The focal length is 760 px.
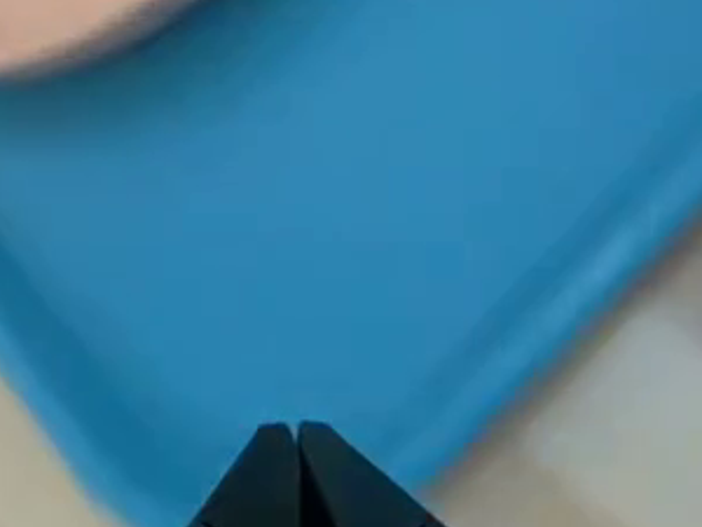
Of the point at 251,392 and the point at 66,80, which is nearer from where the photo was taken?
the point at 251,392

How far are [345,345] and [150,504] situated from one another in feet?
0.218

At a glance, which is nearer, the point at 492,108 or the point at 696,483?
the point at 696,483

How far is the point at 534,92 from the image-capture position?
22.2cm

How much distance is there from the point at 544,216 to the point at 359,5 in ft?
0.294

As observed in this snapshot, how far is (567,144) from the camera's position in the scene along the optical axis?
214mm

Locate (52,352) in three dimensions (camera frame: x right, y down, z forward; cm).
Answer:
(-9.0, 2.6, 22.0)

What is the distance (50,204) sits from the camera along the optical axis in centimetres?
25.5

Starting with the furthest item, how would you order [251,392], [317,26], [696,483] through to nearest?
[317,26]
[251,392]
[696,483]

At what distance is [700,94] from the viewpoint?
209 mm

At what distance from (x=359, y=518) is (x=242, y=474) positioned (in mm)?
16

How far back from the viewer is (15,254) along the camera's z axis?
25.1 cm

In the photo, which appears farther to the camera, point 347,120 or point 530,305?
point 347,120

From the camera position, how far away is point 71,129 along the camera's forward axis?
264mm

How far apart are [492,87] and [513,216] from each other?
3.9 cm

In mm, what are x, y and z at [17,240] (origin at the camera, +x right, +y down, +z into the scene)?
(-115, -9, 253)

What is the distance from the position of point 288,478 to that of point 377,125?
160mm

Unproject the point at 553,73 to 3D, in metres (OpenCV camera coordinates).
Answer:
(0.052, -0.050, 0.222)

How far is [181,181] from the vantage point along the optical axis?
24.3 centimetres

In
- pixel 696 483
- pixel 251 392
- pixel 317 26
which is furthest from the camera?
pixel 317 26

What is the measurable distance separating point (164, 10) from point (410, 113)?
8.1 cm

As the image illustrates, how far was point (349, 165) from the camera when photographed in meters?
0.229

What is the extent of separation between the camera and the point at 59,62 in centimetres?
24.1
